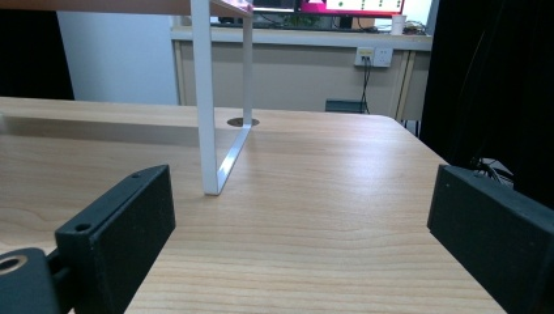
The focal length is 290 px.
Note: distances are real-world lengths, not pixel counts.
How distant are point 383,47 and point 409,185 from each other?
4.147ft

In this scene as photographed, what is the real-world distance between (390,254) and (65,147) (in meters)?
0.298

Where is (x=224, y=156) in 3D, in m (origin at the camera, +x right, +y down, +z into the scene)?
(-0.049, 0.000, 0.265)

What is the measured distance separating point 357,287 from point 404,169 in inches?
6.13

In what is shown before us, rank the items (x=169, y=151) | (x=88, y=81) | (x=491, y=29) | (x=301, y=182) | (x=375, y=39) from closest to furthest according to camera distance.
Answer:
(x=301, y=182) → (x=169, y=151) → (x=491, y=29) → (x=375, y=39) → (x=88, y=81)

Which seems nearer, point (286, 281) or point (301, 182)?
point (286, 281)

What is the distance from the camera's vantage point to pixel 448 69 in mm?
1112

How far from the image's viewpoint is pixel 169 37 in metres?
1.372

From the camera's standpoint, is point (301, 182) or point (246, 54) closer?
point (301, 182)

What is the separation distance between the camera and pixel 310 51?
1.338 meters

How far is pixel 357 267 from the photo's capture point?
0.141 m

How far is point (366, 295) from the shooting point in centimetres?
12.6

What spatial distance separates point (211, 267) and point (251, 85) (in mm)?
238

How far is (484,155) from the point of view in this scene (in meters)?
1.156

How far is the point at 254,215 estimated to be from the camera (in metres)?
0.180

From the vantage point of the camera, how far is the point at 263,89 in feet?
4.666

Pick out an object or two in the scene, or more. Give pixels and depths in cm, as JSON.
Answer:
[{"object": "white rack leg", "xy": [204, 98], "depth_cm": 16.7}]

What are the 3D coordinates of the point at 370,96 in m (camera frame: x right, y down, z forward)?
(0.472, -0.304, 1.424)
